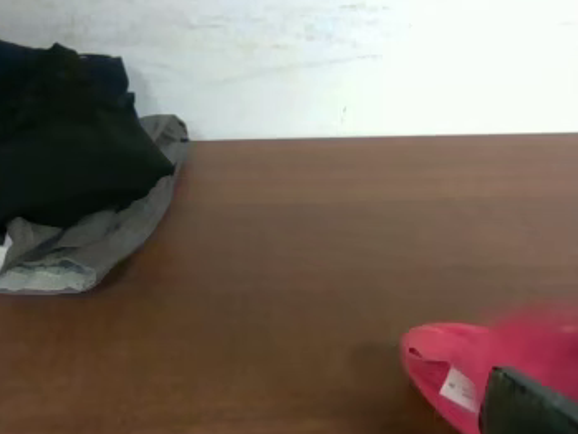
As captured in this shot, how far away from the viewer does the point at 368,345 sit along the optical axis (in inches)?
13.79

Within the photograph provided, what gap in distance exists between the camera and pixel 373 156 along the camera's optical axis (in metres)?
0.598

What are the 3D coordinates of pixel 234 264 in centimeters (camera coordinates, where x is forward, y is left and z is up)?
(41.7, 4.3, -3.7)

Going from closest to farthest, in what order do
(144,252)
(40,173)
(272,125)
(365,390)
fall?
(365,390) < (40,173) < (144,252) < (272,125)

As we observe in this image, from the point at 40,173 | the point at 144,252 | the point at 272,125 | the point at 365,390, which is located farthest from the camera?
the point at 272,125

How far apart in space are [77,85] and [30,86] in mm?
41

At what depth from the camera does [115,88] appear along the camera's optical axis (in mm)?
519

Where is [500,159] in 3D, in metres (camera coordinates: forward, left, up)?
(0.600, -0.223, 0.061)

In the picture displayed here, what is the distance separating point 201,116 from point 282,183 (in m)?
0.141

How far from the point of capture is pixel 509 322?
377 mm

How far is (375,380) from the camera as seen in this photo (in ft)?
1.070

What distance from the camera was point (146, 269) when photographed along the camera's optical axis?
0.404 meters

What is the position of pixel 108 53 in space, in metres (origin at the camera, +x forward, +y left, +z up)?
(0.556, 0.194, 0.175)

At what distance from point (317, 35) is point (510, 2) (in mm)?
203

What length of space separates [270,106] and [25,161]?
0.295 m

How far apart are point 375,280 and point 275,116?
27.4cm

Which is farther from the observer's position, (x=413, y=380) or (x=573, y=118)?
(x=573, y=118)

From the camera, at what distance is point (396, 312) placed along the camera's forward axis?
0.379 m

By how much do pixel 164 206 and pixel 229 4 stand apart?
0.229 m

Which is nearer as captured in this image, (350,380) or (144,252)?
(350,380)

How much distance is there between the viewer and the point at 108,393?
302 millimetres

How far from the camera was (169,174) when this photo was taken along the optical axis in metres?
0.459
